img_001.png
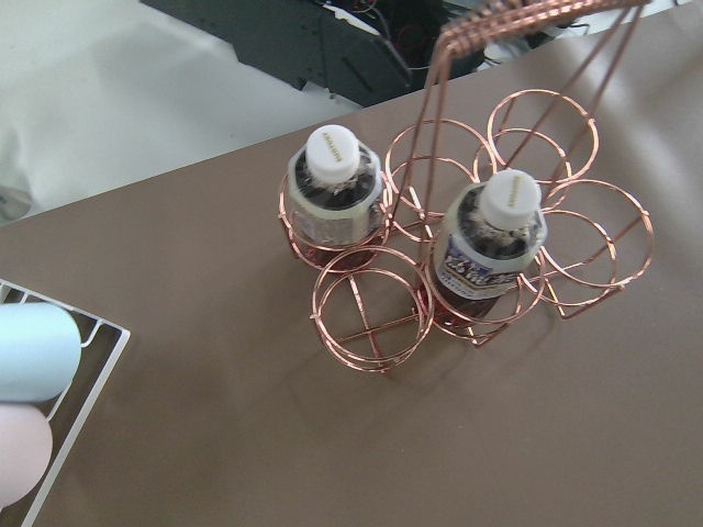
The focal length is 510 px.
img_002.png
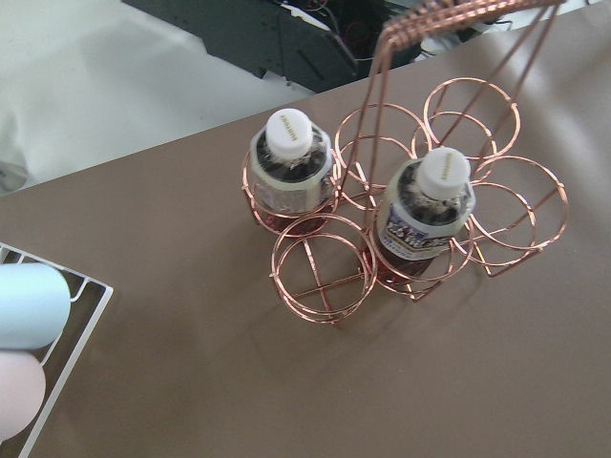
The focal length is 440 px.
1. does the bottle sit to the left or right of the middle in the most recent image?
Right
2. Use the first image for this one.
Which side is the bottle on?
Right
